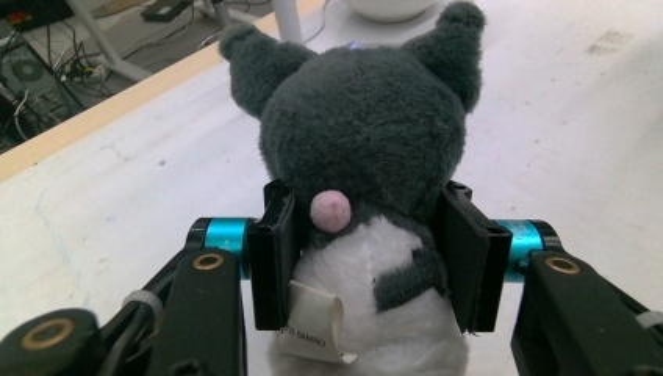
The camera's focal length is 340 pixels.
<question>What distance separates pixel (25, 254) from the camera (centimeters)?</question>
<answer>roughly 24.0 cm</answer>
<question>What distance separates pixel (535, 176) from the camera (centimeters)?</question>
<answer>roughly 23.6 cm</answer>
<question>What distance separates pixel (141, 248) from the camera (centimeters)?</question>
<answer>roughly 23.4 cm</answer>
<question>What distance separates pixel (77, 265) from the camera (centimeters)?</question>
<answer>roughly 23.0 cm</answer>
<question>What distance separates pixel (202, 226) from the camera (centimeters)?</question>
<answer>roughly 8.3 cm</answer>
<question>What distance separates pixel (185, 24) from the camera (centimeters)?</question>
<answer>roughly 180.2 cm</answer>
